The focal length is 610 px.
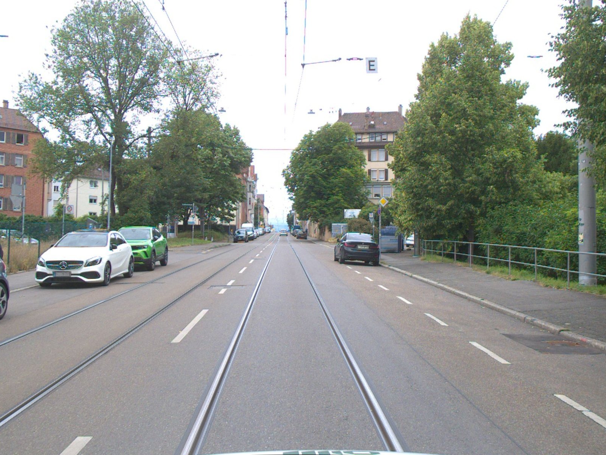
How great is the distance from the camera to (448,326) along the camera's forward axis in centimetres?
1027

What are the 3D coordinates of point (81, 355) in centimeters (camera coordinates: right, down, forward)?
(-270, 148, 747)

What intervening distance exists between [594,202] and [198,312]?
34.8 ft

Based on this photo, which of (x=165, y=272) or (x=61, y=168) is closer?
(x=165, y=272)

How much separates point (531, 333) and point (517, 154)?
48.0 feet

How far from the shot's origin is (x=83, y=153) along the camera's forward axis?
154 feet

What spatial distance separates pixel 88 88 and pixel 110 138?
19.3 feet

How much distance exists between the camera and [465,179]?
25668 mm

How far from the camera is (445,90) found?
2605 centimetres

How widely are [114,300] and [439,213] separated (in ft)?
51.7

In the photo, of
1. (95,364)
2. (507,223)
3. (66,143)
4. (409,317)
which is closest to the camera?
(95,364)

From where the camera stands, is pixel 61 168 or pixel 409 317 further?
pixel 61 168

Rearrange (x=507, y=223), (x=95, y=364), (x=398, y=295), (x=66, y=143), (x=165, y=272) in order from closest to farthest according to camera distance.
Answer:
1. (x=95, y=364)
2. (x=398, y=295)
3. (x=165, y=272)
4. (x=507, y=223)
5. (x=66, y=143)

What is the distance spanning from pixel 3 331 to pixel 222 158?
6531cm

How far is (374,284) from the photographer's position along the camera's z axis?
17648mm

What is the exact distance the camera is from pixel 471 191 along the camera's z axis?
24.7 metres

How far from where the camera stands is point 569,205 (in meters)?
20.7

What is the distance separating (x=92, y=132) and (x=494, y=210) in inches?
1767

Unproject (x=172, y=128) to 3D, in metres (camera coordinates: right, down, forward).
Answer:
(-10.40, -7.48, 48.46)

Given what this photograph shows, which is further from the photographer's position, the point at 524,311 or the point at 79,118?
the point at 79,118

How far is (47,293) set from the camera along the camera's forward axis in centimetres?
1485

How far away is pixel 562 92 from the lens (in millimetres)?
12084

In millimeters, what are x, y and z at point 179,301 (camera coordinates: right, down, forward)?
(-2639, 1512, 13074)
